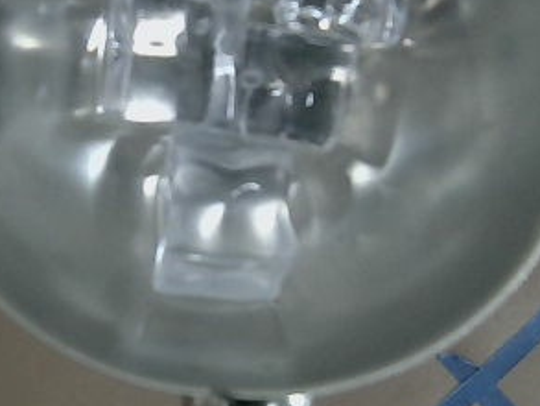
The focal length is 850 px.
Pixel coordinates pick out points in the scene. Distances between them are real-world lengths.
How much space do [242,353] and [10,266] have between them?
0.036m

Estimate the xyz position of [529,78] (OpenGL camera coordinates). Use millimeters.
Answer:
(42, 20, -146)

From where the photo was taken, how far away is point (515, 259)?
13.6cm

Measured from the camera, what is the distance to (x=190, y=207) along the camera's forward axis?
12.5cm

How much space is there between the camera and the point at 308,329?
0.113 m

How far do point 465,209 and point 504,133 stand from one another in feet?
0.052

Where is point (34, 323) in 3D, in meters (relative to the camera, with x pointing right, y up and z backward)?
(-0.031, -0.016, -0.110)

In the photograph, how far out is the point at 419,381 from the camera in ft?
1.127

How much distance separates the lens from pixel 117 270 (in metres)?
0.120

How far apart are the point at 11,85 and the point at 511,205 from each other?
7.9 centimetres

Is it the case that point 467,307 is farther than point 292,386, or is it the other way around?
point 467,307

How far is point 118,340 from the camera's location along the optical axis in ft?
0.356

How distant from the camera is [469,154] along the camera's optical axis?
0.138m

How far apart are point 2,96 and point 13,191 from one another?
1.6 cm

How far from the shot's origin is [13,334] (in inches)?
11.97

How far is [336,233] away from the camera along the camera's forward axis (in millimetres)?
129

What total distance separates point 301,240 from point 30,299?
0.040 meters

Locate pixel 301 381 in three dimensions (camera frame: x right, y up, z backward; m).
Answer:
(0.004, -0.022, -0.106)

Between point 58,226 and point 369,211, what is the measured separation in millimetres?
47
